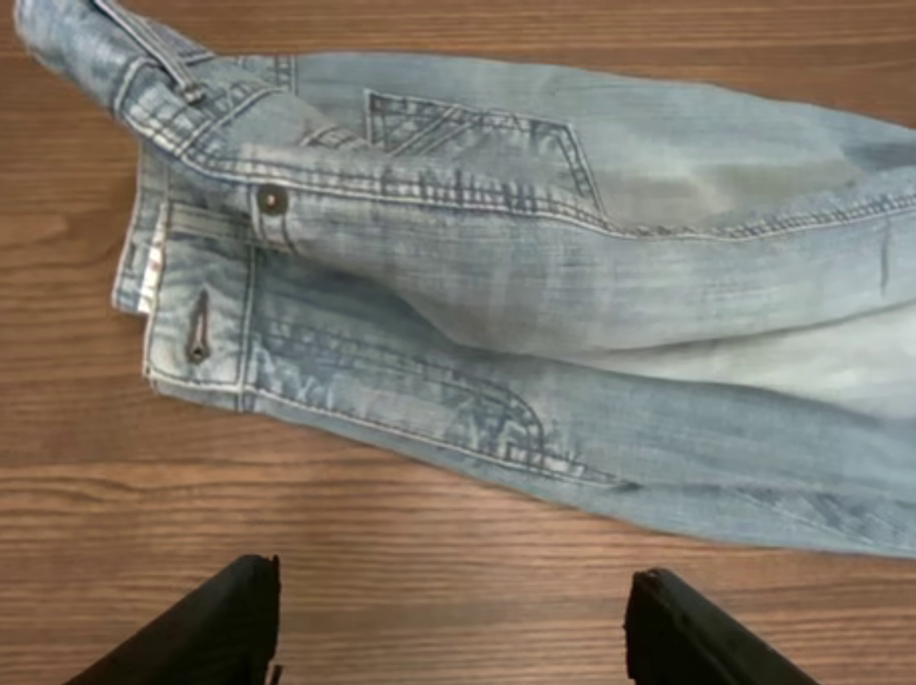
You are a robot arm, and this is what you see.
[INFO] the stitched back pocket @ (512, 143) sideways distance from gripper: right by 0.03 m
[INFO] the stitched back pocket @ (512, 143) distance to camera: 0.34 m
